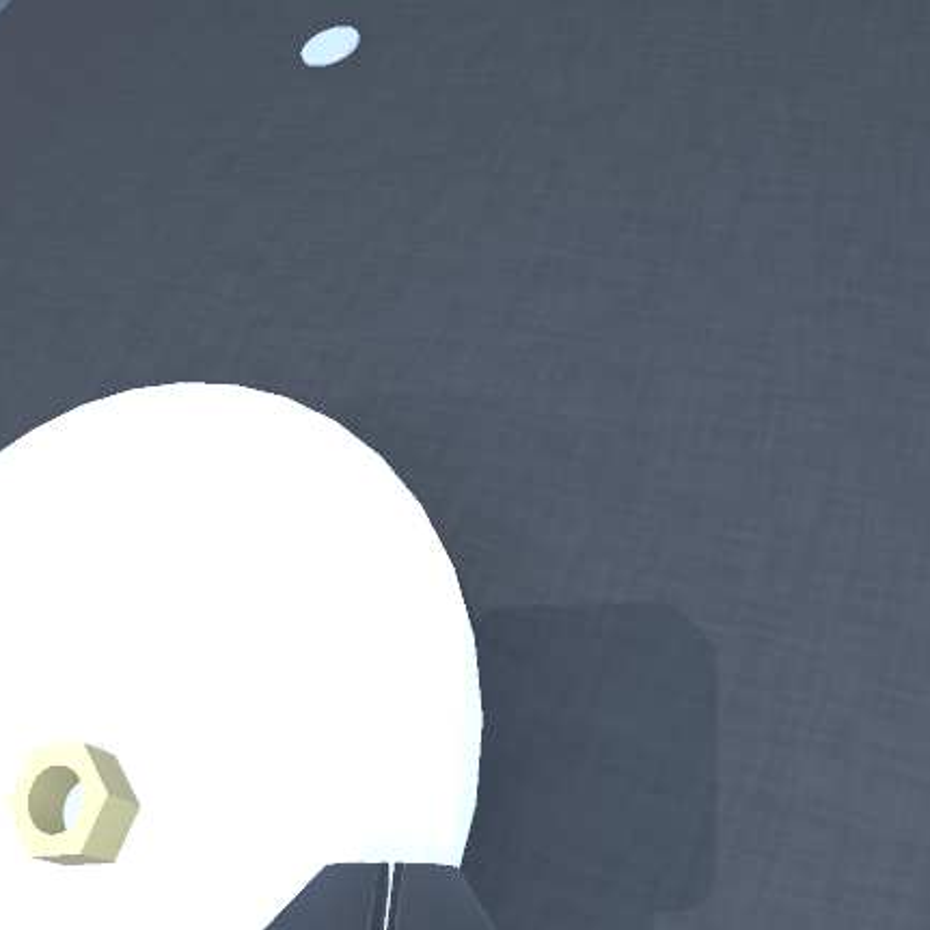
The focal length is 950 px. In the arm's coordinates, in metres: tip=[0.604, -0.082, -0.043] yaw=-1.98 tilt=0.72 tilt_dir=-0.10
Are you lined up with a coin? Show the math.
Coin: at (331, 46)
Spot straight below the gripper: (445, 888)
Gap right in the image ≈ -0.050 m
Gap up in the image ≈ 0.287 m
Image right, in the arm's axes = (cos(yaw), sin(yaw)) = (cos(-1.98), sin(-1.98)) = (-0.398, -0.917)
Image up, in the arm's axes = (-sin(yaw), cos(yaw)) = (0.917, -0.398)
Move = gap right × image right + gap up × image up = -0.050 × (-0.398, -0.917) + 0.287 × (0.917, -0.398) = (0.283, -0.068) m
Target = tip + move = (0.604, -0.082) + (0.283, -0.068) = (0.887, -0.150) m
Length of the move = √(0.283² + (-0.068)²) = 0.291 m
Lined up (within 0.02 m)? 0.291 ≥ 0.02, so no
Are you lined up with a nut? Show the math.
Nut: at (50, 797)
Spot straight below the gripper: (445, 888)
Gap right in the image ≈ -0.100 m
Gap up in the image ≈ 0.021 m
Image right, in the arm's axes = (cos(yaw), sin(yaw)) = (cos(-1.98), sin(-1.98)) = (-0.398, -0.917)
Image up, in the arm's axes = (-sin(yaw), cos(yaw)) = (0.917, -0.398)
Move = gap right × image right + gap up × image up = -0.100 × (-0.398, -0.917) + 0.021 × (0.917, -0.398) = (0.059, 0.083) m
Target = tip + move = (0.604, -0.082) + (0.059, 0.083) = (0.663, 0.001) m
Length of the move = √(0.059² + 0.083²) = 0.102 m
Lined up (within 0.02 m)? 0.102 ≥ 0.02, so no
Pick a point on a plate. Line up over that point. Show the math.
Plate: at (160, 648)
Spot straight below the gripper: (445, 888)
Gap right in the image ≈ -0.077 m
Gap up in the image ≈ 0.058 m
Image right, in the arm's axes = (cos(yaw), sin(yaw)) = (cos(-1.98), sin(-1.98)) = (-0.398, -0.917)
Image up, in the arm's axes = (-sin(yaw), cos(yaw)) = (0.917, -0.398)
Move = gap right × image right + gap up × image up = -0.077 × (-0.398, -0.917) + 0.058 × (0.917, -0.398) = (0.084, 0.048) m
Target = tip + move = (0.604, -0.082) + (0.084, 0.048) = (0.688, -0.034) m
Length of the move = √(0.084² + 0.048²) = 0.097 m
Lined up to begin with (within 0.02 m)? 0.097 ≥ 0.02, so no
